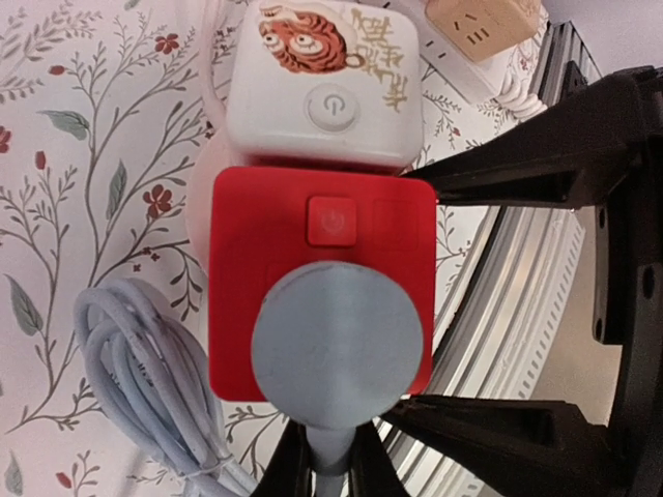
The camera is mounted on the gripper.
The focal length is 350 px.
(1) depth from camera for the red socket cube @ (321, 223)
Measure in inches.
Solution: approximately 3.3 inches
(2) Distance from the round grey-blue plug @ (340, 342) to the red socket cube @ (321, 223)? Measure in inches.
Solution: approximately 1.2 inches
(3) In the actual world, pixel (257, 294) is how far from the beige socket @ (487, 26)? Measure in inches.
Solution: approximately 8.5 inches
